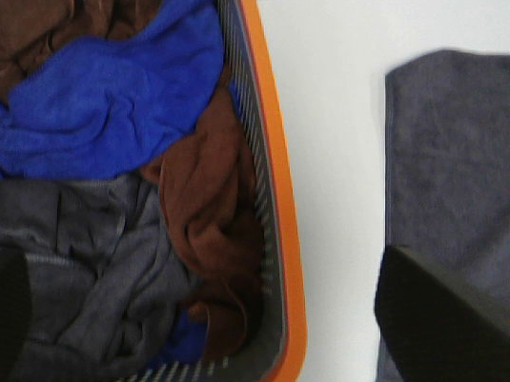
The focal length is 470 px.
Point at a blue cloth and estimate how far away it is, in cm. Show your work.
Position in the image: (106, 104)
Edges: (66, 46), (136, 167)
Size in the image = √((136 - 66)² + (167 - 46)²) = 140 px
Physical size ≈ 12.5 cm
Depth = focal length · physical size / size in the image = 470 · 12.5 / 140 = 42.0 cm
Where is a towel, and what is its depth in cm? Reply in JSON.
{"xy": [447, 201], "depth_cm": 44.5}
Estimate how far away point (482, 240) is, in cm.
43.5
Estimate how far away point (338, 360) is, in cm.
41.8
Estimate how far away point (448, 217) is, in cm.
44.2
